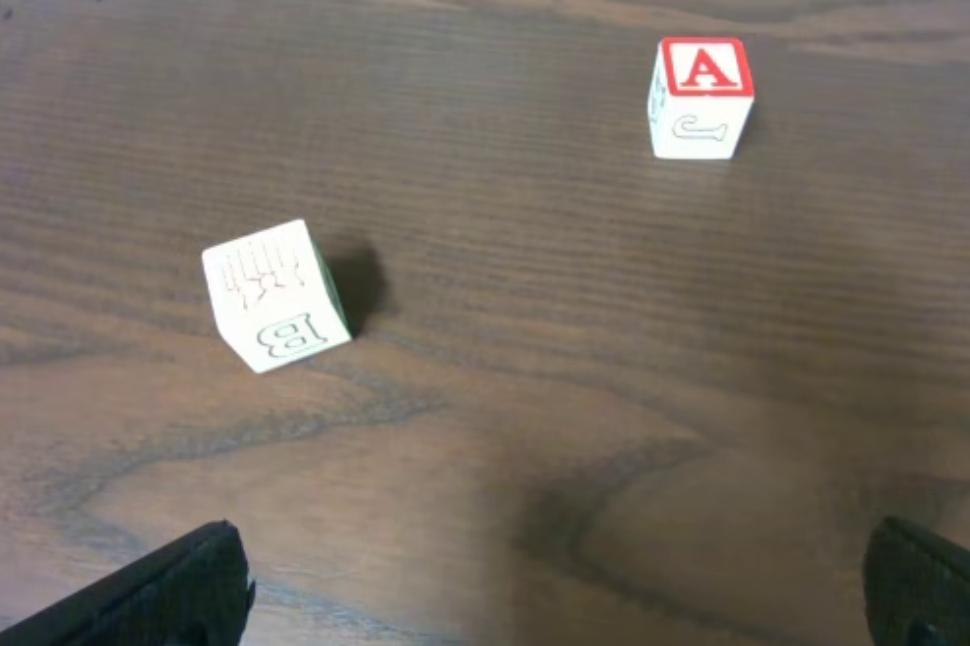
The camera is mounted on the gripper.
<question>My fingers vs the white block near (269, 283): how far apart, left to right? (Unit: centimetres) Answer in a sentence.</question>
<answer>The sideways correction needed to align the end effector with the white block near (269, 283) is 7.9 centimetres left.</answer>
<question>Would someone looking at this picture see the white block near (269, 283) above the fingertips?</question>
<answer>Yes.</answer>
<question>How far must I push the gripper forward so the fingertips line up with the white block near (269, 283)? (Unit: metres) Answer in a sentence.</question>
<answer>Only counting the approach direction, the white block near (269, 283) is forward of the fingertip plane by 0.098 metres.</answer>
